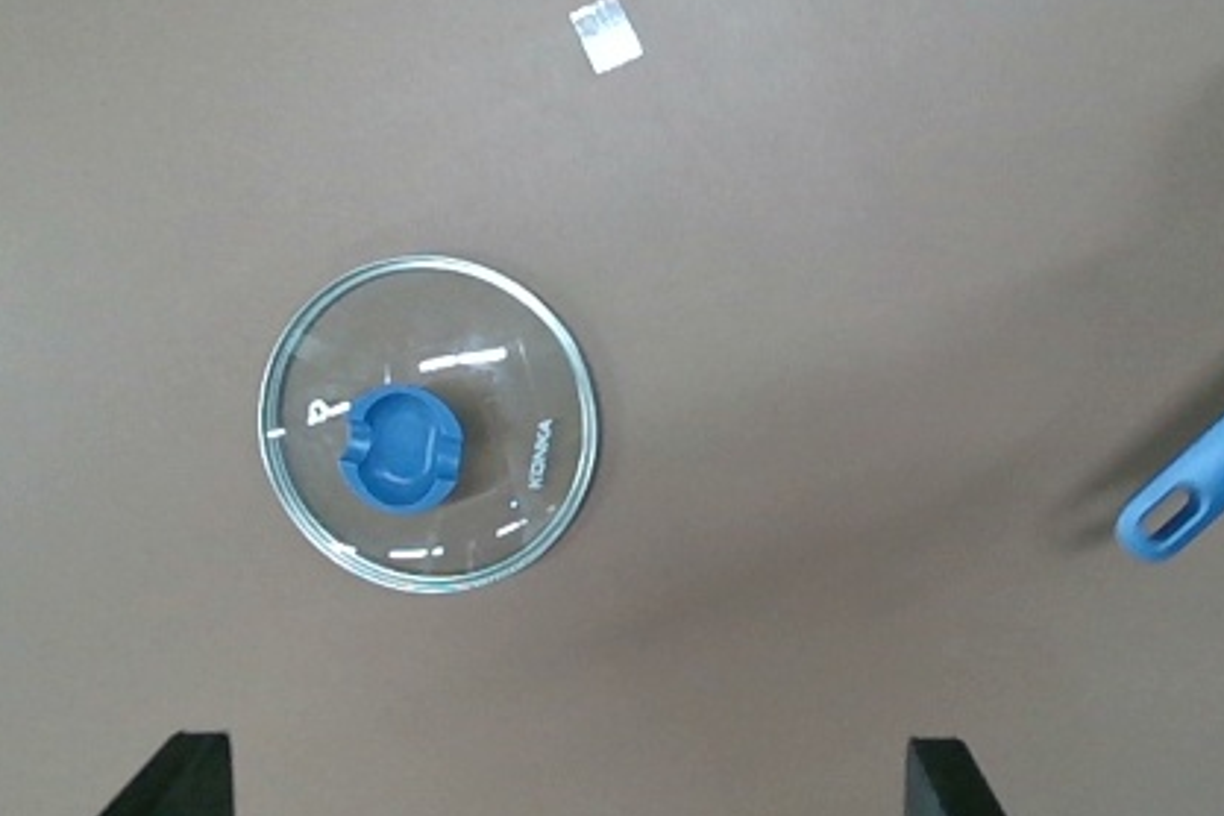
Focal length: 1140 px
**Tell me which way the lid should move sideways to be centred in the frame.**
right

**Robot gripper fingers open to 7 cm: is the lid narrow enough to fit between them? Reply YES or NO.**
NO

